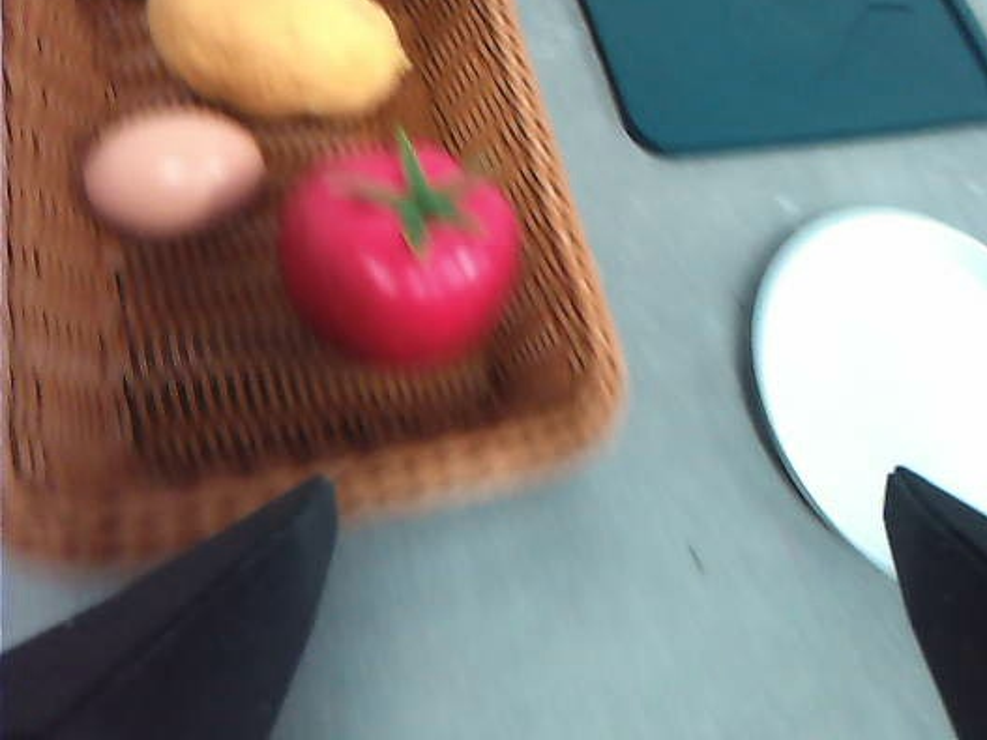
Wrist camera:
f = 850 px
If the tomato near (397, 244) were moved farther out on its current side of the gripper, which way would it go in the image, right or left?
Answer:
left
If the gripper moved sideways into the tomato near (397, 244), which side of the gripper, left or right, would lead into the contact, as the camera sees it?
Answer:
left
